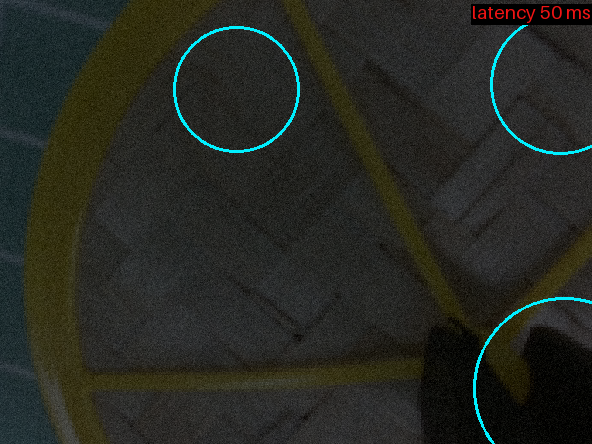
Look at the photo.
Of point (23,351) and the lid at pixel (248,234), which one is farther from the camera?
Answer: Point (23,351)
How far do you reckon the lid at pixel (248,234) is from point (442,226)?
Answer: 2 inches
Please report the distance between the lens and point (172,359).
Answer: 5 inches
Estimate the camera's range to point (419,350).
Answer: 5 inches
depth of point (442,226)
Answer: 5 inches
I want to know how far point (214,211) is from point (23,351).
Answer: 4 inches
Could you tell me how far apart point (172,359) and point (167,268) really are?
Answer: 1 inch
